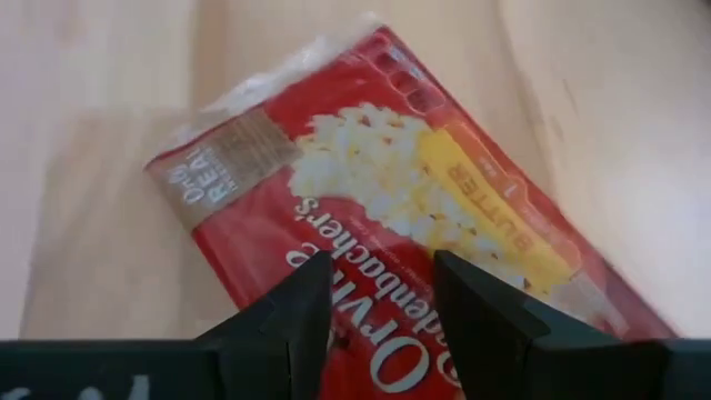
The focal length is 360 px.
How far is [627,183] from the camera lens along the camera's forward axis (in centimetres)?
14.3

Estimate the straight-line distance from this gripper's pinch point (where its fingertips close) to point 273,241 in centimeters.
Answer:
3.6

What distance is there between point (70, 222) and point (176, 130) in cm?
4.5

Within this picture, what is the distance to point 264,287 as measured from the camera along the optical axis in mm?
108

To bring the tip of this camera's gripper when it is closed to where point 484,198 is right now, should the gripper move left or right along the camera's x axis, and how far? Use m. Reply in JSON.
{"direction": "right", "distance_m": 0.034}

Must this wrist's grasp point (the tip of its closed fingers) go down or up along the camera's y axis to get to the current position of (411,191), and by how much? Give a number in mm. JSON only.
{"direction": "up", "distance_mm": 22}

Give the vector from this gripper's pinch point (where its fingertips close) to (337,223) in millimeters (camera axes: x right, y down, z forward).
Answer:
(-16, -12, 6)

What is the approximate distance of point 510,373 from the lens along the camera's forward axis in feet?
0.210

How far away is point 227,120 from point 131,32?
57mm

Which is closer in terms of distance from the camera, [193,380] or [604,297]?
[193,380]

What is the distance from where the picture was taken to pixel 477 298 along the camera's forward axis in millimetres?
75

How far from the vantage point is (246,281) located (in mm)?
108

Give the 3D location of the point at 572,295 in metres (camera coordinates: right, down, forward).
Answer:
(0.071, 0.030, 0.115)

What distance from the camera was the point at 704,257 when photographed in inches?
5.39

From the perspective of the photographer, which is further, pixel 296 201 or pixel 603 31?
pixel 603 31

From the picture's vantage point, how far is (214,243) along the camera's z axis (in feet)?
0.366

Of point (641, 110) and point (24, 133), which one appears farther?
point (641, 110)

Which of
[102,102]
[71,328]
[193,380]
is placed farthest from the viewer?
[102,102]

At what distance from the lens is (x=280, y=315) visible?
0.065m

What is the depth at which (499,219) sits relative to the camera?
12.0 cm

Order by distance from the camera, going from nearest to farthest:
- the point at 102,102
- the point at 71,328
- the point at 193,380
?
1. the point at 193,380
2. the point at 71,328
3. the point at 102,102

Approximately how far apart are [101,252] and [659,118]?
22.4 cm

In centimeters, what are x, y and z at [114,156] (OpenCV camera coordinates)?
(-8.2, -1.6, 12.3)

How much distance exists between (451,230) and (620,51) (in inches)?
5.13

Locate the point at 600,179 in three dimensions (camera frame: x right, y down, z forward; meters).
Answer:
(0.099, -0.009, 0.142)

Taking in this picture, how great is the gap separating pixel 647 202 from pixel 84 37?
0.229 m

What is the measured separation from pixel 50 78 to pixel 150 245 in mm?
75
